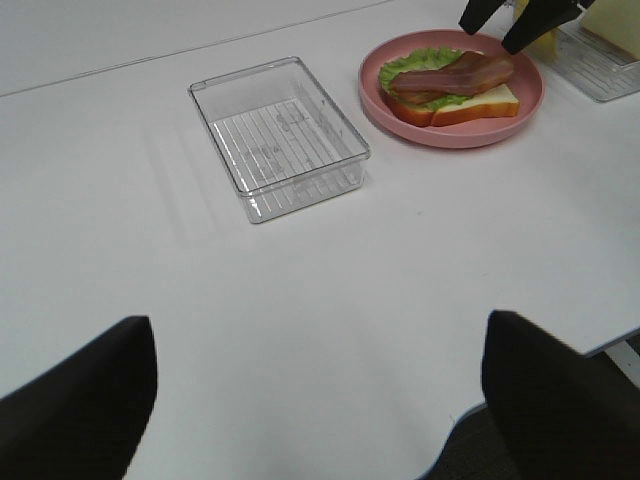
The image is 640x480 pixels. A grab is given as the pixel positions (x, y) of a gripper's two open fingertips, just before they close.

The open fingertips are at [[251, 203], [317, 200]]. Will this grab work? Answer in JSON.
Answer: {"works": false, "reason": "finger_hits_object"}

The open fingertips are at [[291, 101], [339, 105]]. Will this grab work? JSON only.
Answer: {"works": false, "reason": "off_balance"}

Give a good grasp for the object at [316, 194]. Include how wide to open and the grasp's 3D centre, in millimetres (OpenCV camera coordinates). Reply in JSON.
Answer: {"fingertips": [[303, 122], [345, 109]], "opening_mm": 51, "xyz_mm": [7, -115, 550]}

